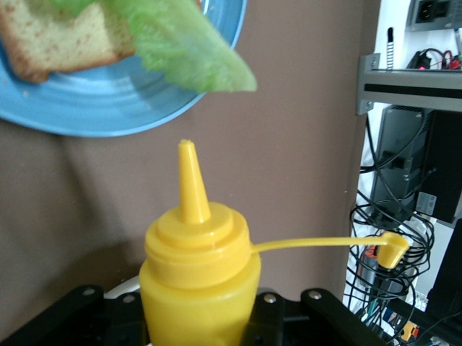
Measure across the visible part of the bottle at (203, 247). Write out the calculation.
Physical span ~ 4.4 cm
Edge pixels: (145, 238), (259, 257)
Span in the image = sqrt((259 - 145)**2 + (257 - 238)**2) = 116 px
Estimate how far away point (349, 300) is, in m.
0.637
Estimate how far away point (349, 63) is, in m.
0.360
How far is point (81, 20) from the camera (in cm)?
14.1
